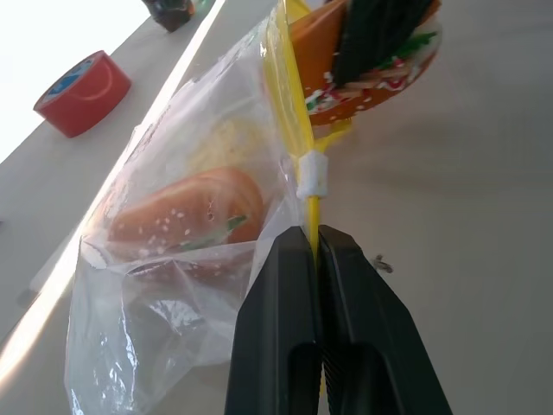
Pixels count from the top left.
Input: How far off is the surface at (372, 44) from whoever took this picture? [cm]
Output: 12.8
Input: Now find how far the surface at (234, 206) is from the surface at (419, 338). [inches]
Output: 3.8
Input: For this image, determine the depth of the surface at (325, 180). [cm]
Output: 9.9
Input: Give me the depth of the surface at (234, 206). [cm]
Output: 14.4
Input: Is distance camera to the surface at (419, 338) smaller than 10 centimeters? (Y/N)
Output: Y.
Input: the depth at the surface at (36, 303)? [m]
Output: 0.238
